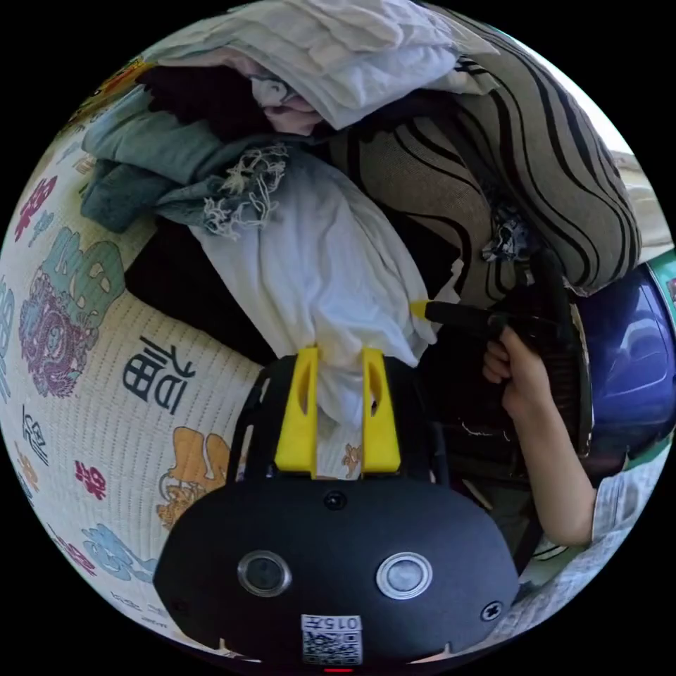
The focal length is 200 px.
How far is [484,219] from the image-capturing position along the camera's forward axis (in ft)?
0.630
